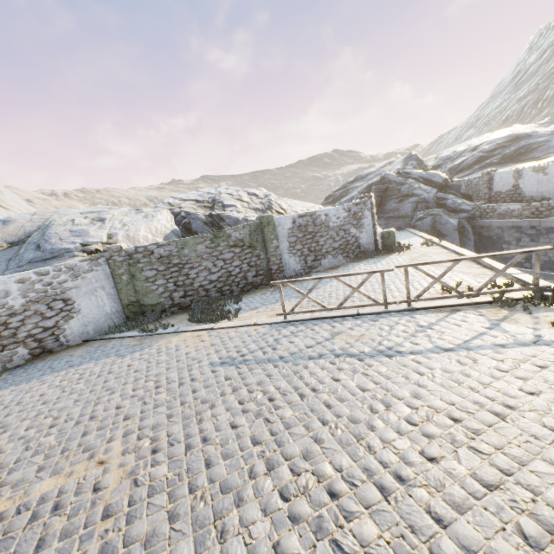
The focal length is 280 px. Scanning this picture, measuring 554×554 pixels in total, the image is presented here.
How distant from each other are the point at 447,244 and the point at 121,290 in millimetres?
14817

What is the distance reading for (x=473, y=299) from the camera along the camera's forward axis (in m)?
7.22

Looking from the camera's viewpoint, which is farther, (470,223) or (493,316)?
(470,223)

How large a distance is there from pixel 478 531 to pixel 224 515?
2.58 meters

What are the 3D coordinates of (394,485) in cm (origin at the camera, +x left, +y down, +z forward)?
(-133, 236, 314)

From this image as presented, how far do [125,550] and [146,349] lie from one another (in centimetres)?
594

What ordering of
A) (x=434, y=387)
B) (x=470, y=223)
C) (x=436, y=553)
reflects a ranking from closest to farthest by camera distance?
(x=436, y=553) < (x=434, y=387) < (x=470, y=223)

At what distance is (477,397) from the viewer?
13.5 ft

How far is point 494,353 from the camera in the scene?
5.04 meters

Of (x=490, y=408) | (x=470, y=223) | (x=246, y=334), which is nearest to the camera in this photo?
(x=490, y=408)

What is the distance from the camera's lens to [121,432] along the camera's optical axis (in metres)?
4.93

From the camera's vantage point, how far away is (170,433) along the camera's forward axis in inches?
184

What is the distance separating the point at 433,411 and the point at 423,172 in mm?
24032

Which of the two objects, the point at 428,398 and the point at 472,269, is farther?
the point at 472,269

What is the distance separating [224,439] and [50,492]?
252 cm

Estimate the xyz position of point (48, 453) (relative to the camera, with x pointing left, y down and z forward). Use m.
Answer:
(3.95, 3.04, 4.78)

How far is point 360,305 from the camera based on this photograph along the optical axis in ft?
25.7

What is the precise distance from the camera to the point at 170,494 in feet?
11.7

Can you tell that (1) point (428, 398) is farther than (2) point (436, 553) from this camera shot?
Yes

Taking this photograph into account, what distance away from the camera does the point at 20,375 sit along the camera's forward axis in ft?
27.5

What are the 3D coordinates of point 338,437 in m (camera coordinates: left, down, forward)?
(-0.88, 2.27, 3.92)

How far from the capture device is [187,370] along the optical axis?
668 centimetres

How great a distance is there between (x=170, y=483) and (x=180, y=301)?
28.2 feet
